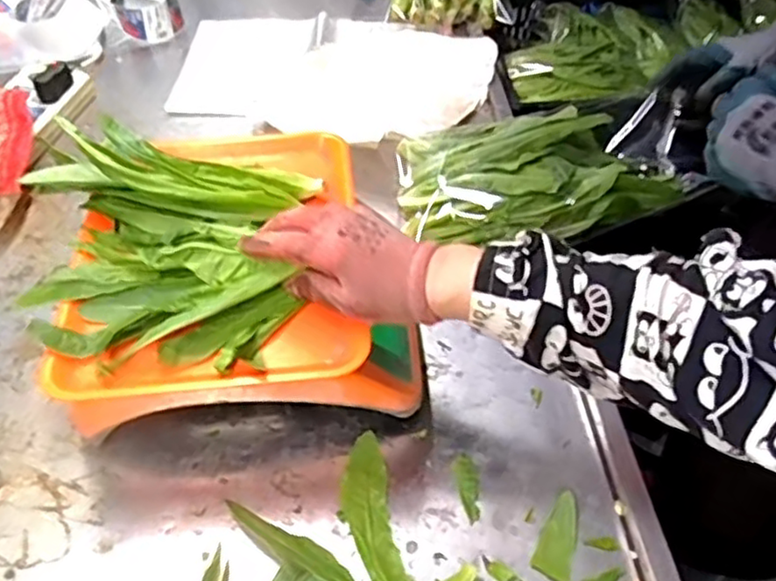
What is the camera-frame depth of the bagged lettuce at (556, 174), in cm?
72.6
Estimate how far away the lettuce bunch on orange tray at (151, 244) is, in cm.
52.6
